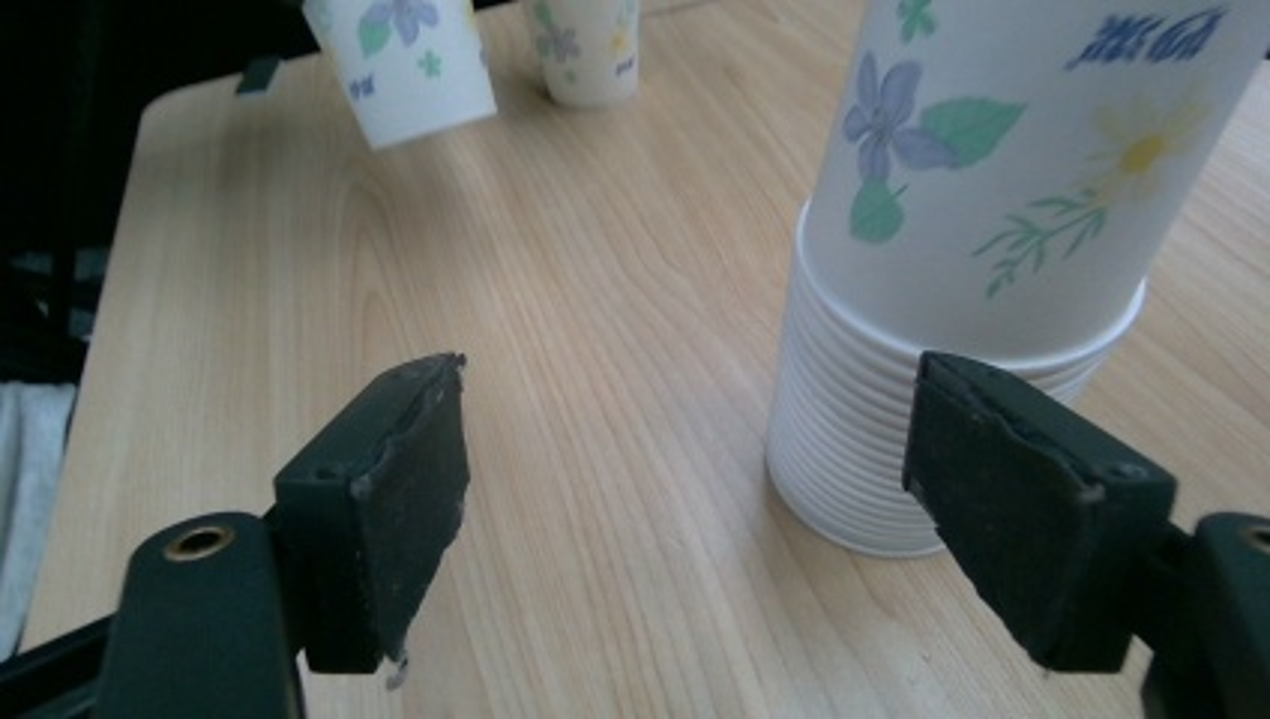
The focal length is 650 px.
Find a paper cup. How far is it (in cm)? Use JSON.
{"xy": [402, 52], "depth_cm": 23.4}
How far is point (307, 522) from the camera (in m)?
0.07
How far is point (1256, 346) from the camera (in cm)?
23.3
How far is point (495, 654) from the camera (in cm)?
19.1
